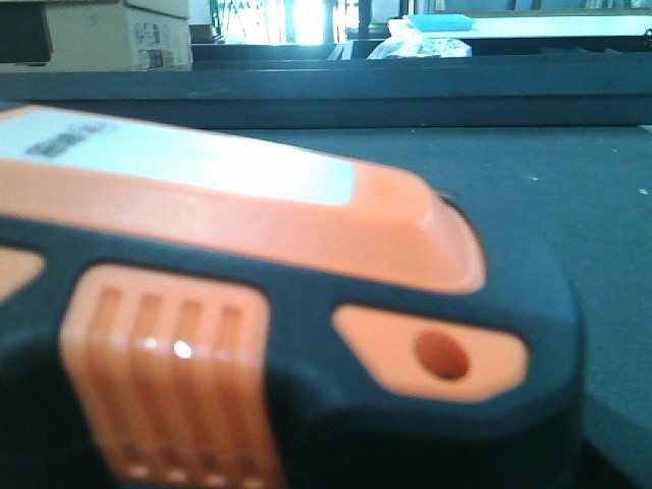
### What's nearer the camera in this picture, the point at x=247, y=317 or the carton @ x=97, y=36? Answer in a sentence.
Looking at the point at x=247, y=317 and the carton @ x=97, y=36, the camera sits closer to the point at x=247, y=317.

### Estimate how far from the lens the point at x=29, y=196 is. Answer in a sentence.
The point at x=29, y=196 lies at roughly 6.8 centimeters from the camera.

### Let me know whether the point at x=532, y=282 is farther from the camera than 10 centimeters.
no

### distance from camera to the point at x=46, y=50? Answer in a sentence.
The camera depth at the point at x=46, y=50 is 70.7 centimeters.

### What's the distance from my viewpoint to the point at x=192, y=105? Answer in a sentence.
In this image, the depth of the point at x=192, y=105 is roughly 70.4 centimeters.

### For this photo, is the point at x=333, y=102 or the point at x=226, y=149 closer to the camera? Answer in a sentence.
In the depth comparison of the point at x=333, y=102 and the point at x=226, y=149, the closer one is the point at x=226, y=149.

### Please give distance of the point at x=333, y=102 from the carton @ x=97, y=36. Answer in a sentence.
Between the point at x=333, y=102 and the carton @ x=97, y=36, the distance is 33.6 centimeters.

